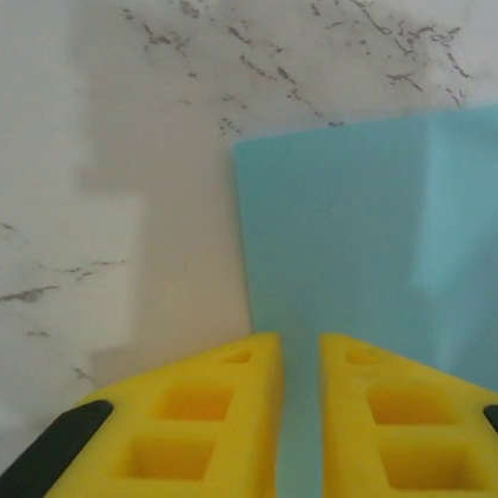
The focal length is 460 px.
> where's the flat sheet located at (413, 239) from the tool tip, lateral vertical and depth
No need to be exact. Say it as you would aloud.
One inch to the right, one inch up and one inch forward.
